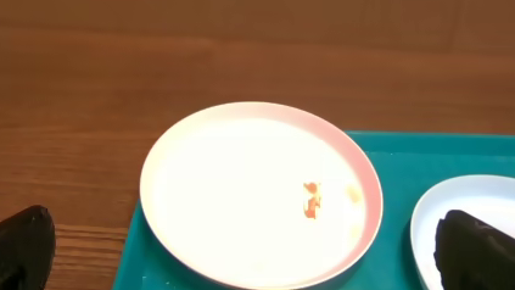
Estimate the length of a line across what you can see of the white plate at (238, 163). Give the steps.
Real size: about 18.3 cm
Edges: (140, 196), (381, 196)
Apparent size = 381 - 140 = 241 px
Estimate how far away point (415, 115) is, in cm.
45.5
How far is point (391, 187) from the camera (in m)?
0.35
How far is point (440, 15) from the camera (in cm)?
60.0
